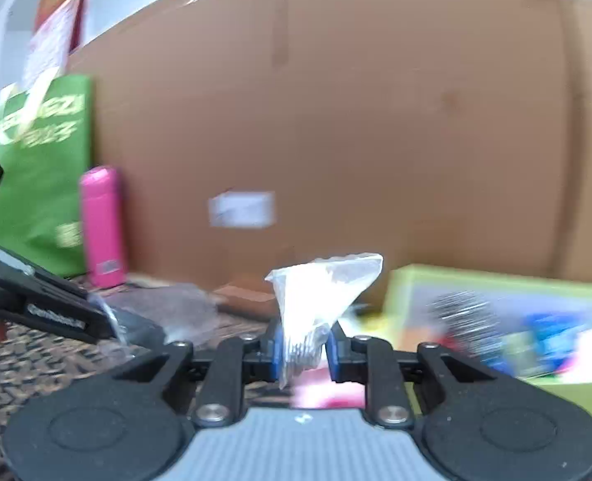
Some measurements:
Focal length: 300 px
1. Does the spot at (117, 107) lie beyond 0.21 meters of the camera? Format: JSON
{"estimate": true}
2. Using depth, how far is the spot at (526, 149) from the spot at (117, 107)? Measure in metres. Format: JSON
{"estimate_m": 0.603}
3. Of the spot at (443, 279) and the spot at (131, 238), which lies nearer to the camera? Format: JSON
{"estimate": "spot at (443, 279)"}
